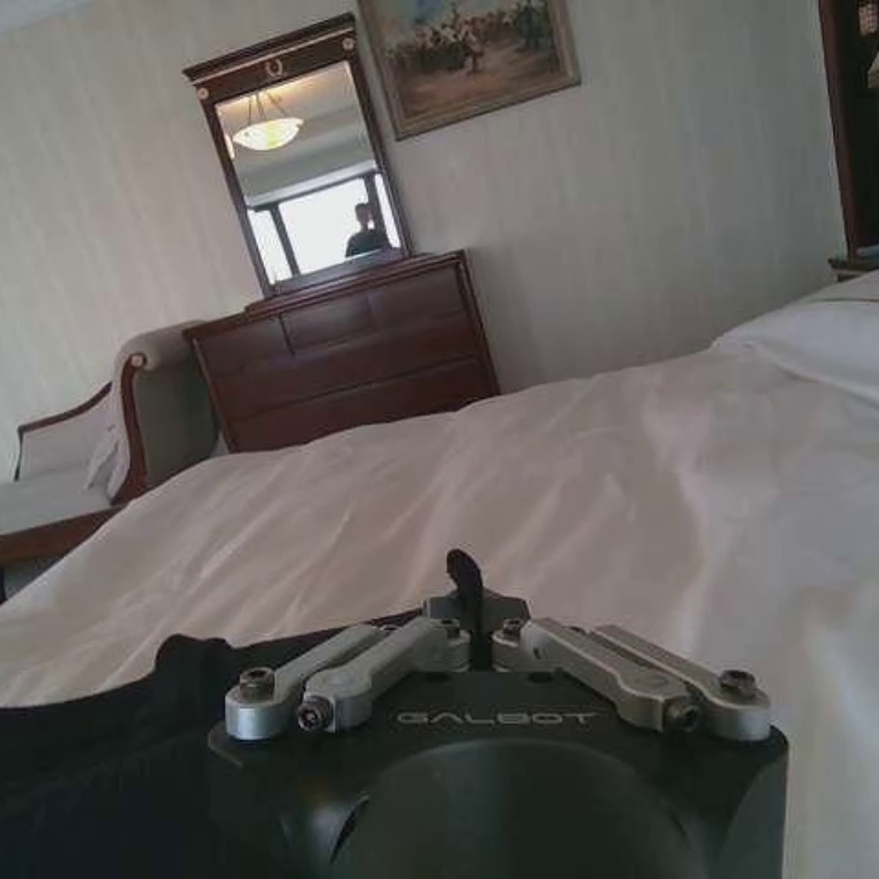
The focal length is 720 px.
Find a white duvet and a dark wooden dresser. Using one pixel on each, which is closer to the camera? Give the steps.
White duvet: pixel (793, 502), depth ≈ 58.6 cm
Dark wooden dresser: pixel (378, 347), depth ≈ 282.1 cm
Depths: 58.6 < 282.1
Answer: white duvet
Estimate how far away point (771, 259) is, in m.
3.090
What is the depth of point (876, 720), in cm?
36.2
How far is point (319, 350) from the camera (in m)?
2.846
